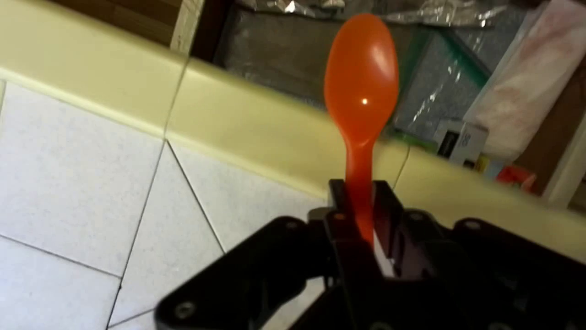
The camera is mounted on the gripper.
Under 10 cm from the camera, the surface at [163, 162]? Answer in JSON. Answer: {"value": false}
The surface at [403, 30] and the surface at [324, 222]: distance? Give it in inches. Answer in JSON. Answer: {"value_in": 13.5}
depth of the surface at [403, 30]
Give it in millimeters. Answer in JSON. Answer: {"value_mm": 394}
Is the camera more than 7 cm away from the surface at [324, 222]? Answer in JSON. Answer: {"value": true}
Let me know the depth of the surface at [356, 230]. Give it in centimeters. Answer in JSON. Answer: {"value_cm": 11.9}
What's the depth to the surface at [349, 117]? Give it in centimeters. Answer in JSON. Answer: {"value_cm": 16.5}
